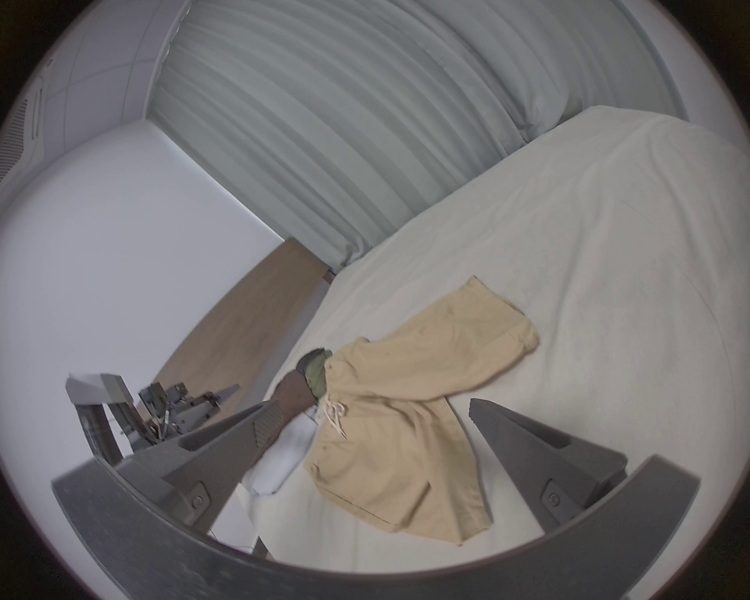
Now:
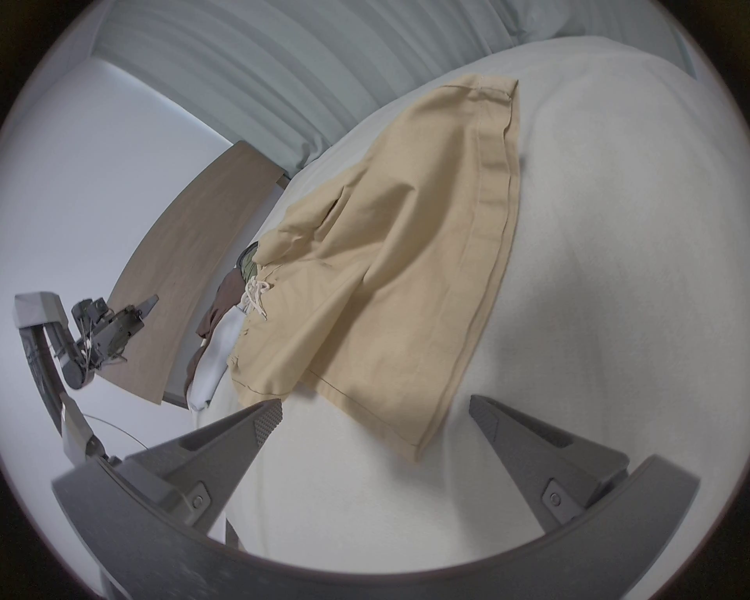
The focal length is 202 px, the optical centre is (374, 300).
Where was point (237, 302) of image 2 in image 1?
[304, 408]
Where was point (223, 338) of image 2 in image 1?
[293, 441]
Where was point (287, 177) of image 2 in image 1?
[332, 273]
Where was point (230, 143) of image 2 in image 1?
[281, 239]
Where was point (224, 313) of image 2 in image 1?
[293, 416]
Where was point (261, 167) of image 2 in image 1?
[309, 263]
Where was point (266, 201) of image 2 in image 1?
[313, 295]
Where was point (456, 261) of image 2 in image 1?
hidden
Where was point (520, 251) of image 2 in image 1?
hidden
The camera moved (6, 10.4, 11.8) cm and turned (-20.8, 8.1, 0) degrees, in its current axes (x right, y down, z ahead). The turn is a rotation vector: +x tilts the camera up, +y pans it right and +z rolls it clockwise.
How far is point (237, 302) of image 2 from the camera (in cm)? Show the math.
Same point in image 1: (304, 408)
Lens distortion: too large to triangulate
Estimated depth ≈ 42.9 cm
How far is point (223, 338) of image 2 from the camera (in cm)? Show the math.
Same point in image 1: (293, 441)
Lens distortion: too large to triangulate
Estimated depth ≈ 37.9 cm
